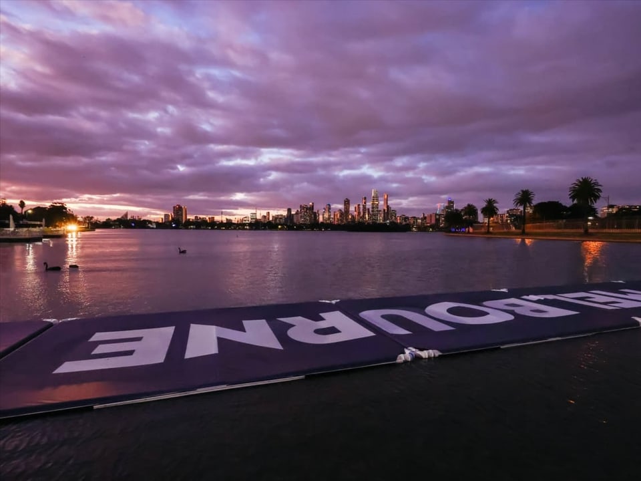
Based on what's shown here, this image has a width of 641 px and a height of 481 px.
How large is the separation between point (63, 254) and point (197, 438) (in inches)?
1626

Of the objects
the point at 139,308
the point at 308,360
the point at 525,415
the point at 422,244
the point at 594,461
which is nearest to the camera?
the point at 594,461

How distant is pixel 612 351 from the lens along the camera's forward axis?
249 inches

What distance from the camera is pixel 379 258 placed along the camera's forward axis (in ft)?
105

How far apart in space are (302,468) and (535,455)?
7.43 ft

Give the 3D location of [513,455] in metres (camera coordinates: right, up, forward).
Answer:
(1.87, -2.09, 3.48)

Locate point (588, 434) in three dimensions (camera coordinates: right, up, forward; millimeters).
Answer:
(2863, -2072, 3822)

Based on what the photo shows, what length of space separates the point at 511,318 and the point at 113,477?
295 inches

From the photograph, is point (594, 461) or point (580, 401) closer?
point (594, 461)

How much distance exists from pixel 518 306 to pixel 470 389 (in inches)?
182

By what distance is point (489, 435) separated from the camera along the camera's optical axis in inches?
151

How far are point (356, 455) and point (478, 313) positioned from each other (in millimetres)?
5561

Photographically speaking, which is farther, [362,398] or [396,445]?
[362,398]

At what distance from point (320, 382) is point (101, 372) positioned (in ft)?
9.81

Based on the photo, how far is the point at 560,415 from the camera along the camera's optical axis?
4.23 meters

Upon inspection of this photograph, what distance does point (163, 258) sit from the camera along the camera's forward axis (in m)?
32.4

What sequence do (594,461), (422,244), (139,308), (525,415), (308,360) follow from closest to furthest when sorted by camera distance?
(594,461) → (525,415) → (308,360) → (139,308) → (422,244)

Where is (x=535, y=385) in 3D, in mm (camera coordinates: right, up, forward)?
(3041, -2042, 5055)

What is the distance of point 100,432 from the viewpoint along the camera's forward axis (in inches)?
153

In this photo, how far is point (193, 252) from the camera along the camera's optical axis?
40812 millimetres

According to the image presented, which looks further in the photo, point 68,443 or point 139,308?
point 139,308

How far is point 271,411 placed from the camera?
4.32 meters

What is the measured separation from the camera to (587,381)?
5152mm
